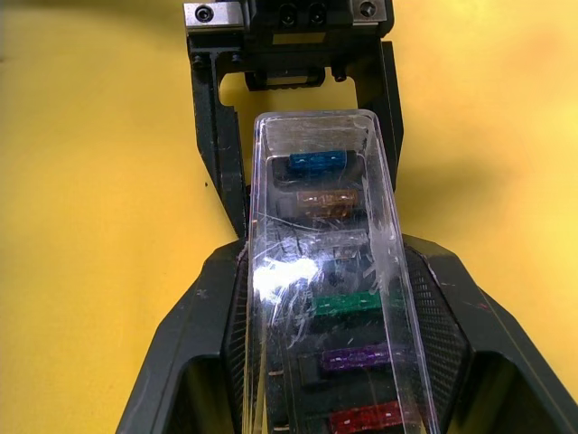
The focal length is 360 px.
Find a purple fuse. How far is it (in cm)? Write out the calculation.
Position in the image: (370, 356)
Edges: (322, 362), (388, 354)
Apparent span = √((388 − 322)² + (362 − 354)²) = 66 px
Real span ≈ 1.5 cm
Distance from the camera = focal length × real span ÷ apparent span = 360 × 1.5 ÷ 66 = 8.2 cm
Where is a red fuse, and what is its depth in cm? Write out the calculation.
Position in the image: (330, 203)
Edges: (297, 203), (357, 203)
Apparent span = 357 − 297 = 60 px
Real span ≈ 1.7 cm
Distance from the camera = focal length × real span ÷ apparent span = 360 × 1.7 ÷ 60 = 10.2 cm
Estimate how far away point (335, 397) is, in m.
0.076
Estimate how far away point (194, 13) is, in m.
0.120
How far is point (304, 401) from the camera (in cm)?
7.6
